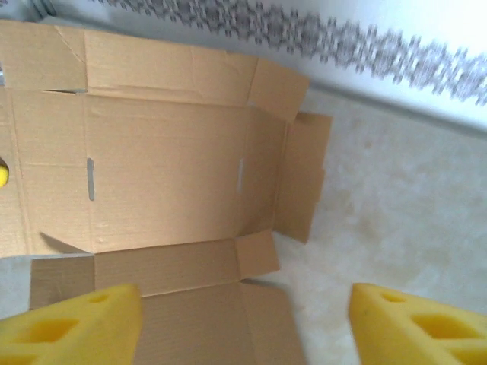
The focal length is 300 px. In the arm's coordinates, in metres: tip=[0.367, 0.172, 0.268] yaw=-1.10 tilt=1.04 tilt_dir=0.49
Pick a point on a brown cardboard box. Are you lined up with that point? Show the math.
Brown cardboard box: pixel (157, 157)
Where the gripper would land if lowered vertically: (254, 357)
Error right in the image ≈ -0.085 m
Error up in the image ≈ 0.157 m
Image right, in the arm's axes = (cos(yaw), sin(yaw)) = (cos(-1.10), sin(-1.10)) = (0.454, -0.891)
Image up, in the arm's axes = (-sin(yaw), cos(yaw)) = (0.891, 0.454)
Move = error right · image right + error up · image up = -0.085 · (0.454, -0.891) + 0.157 · (0.891, 0.454) = (0.101, 0.147) m
Goal = tip + move = (0.367, 0.172) + (0.101, 0.147) = (0.468, 0.319) m
Distance to move = √(0.101² + 0.147²) = 0.178 m
Lined up (within 0.02 m)? 0.178 ≥ 0.02, so no
